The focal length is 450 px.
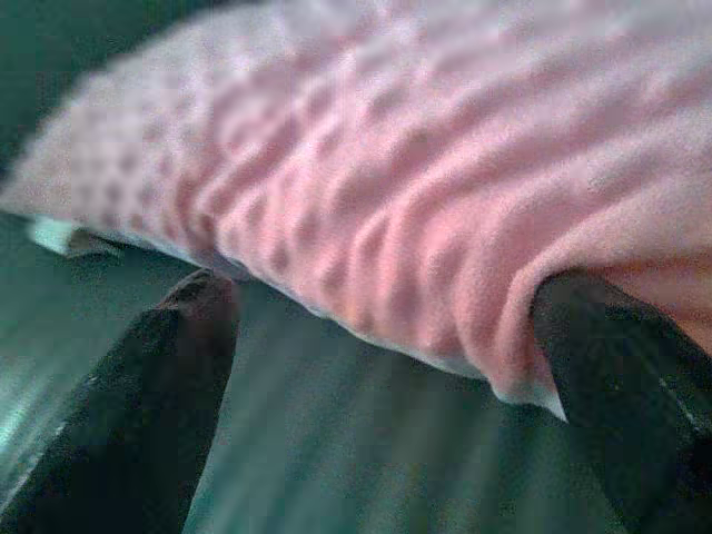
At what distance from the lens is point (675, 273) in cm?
9.2

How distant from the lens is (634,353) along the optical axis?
6.7cm

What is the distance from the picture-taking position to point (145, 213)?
0.207m

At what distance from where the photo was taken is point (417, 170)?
0.122m

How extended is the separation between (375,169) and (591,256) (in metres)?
0.062

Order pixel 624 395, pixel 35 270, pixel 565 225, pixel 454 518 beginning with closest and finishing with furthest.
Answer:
pixel 624 395 < pixel 565 225 < pixel 454 518 < pixel 35 270

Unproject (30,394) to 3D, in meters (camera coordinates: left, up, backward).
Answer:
(0.154, -0.062, -0.211)

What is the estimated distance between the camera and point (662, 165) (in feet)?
0.298

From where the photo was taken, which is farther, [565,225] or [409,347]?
[409,347]

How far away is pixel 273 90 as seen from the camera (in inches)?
6.60

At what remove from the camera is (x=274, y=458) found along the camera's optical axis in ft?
0.514

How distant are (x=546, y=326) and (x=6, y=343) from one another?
26.5cm

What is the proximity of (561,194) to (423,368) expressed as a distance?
84mm

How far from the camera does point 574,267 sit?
9.2cm

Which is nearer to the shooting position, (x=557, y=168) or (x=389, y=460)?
(x=557, y=168)

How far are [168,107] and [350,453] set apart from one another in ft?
0.558

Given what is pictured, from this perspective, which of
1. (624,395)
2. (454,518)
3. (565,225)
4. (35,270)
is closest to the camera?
(624,395)

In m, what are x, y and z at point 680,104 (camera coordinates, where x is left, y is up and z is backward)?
(-0.067, 0.033, -0.093)

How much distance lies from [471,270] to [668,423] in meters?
0.056

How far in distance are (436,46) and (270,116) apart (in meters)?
0.064

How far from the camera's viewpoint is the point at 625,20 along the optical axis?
0.104 meters

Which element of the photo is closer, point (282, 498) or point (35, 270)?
point (282, 498)

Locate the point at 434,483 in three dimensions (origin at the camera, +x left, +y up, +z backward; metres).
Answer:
(-0.024, -0.067, -0.135)
